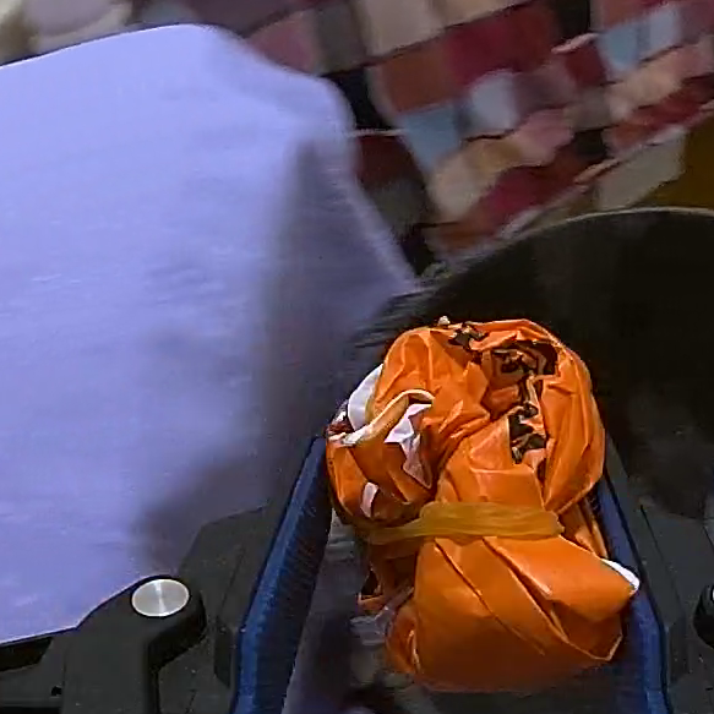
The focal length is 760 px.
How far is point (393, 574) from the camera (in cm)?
9.4
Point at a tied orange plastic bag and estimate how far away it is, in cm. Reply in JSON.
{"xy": [463, 459], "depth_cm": 9.2}
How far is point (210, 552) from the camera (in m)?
0.086
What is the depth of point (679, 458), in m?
0.375
